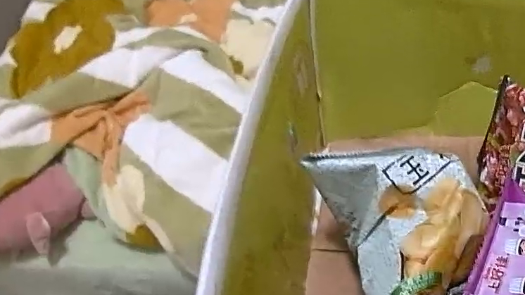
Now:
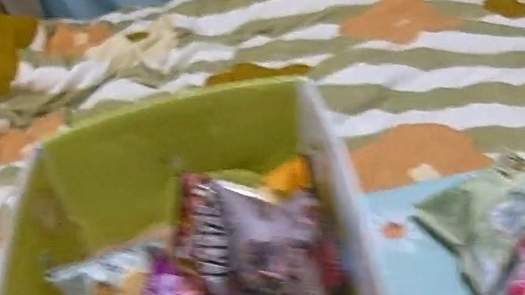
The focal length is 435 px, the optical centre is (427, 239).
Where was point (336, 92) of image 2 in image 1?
out of view
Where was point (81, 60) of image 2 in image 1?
out of view
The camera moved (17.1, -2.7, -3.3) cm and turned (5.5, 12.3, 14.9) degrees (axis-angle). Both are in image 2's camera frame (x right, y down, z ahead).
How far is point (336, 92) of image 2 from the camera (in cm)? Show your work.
In image 1: out of view, so can't triangulate
Estimated depth: about 75.8 cm
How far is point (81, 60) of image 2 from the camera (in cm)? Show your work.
In image 1: out of view, so can't triangulate
Estimated depth: about 70.1 cm
